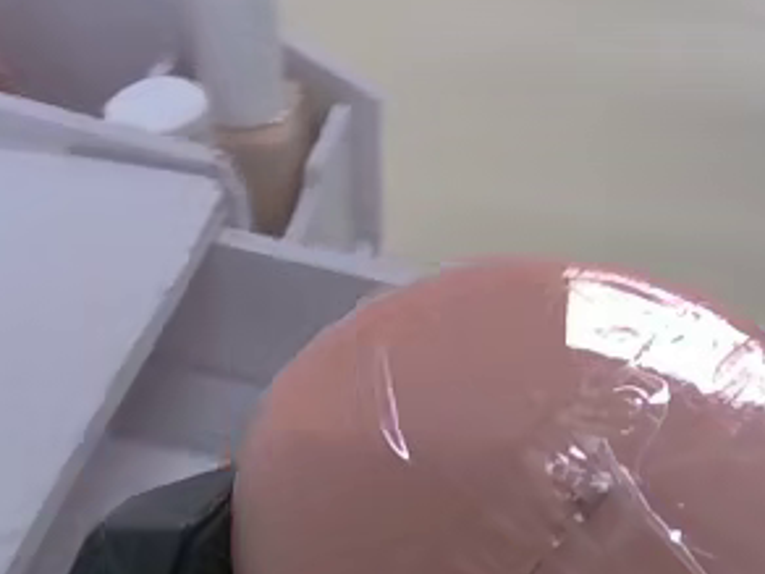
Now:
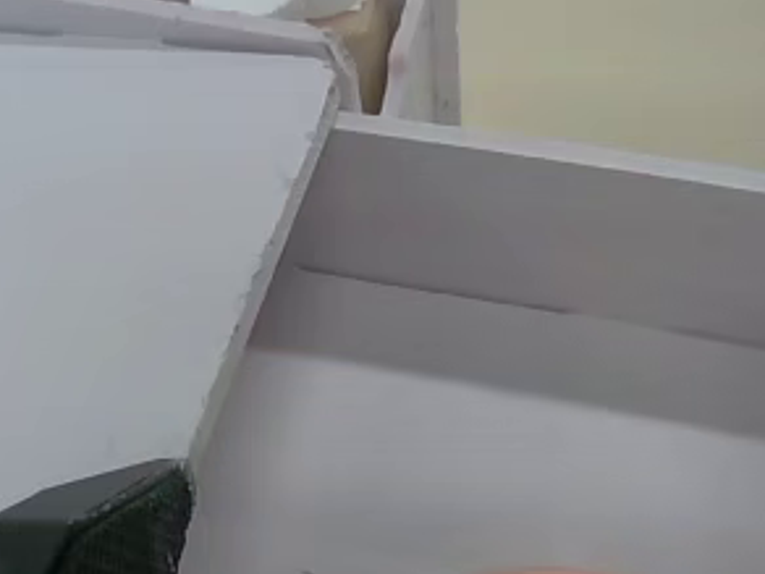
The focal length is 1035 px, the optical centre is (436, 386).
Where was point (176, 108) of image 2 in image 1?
[68, 214]
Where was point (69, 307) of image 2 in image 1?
out of view
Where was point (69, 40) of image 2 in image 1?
out of view
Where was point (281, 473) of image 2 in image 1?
hidden
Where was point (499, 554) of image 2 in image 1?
out of view
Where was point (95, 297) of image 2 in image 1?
out of view
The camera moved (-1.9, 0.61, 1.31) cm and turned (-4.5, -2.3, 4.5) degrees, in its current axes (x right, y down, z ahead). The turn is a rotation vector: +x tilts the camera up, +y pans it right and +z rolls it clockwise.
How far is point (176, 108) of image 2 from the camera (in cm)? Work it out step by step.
Match in image 1: (68, 214)
Lens distortion: small
With the camera's turn undone = (68, 214) rotated by (4.5, 2.3, -4.5) degrees = (93, 160)
Shift in x = 93 - 176 = -83 px
Pixels from centre = 93 - 436 = -343 px
Depth = (focal length * move right - pixels from centre * move ahead) / shift = (1035 * (-1.9) - (-343) * 1.31) / (-83) = (-1966.5 - (-449.33)) / (-83) = -1517.17 / (-83) = 18.3 cm
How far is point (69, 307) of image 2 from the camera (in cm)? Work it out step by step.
Match in image 1: out of view, so can't triangulate
Depth ≈ 15.3 cm
